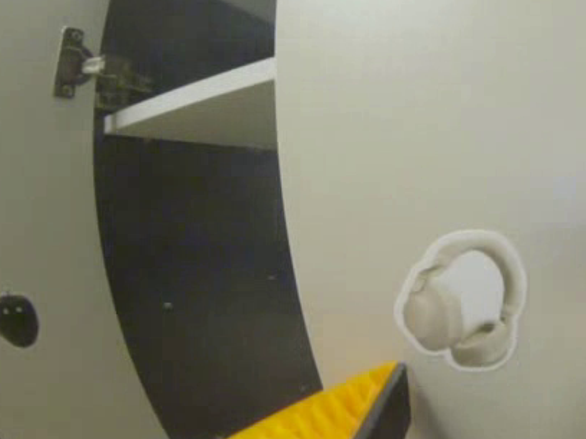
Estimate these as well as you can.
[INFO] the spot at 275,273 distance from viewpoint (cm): 54.5
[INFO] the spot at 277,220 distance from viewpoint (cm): 56.4
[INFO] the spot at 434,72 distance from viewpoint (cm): 14.4
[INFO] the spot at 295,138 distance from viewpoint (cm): 17.4
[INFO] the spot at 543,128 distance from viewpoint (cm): 12.6
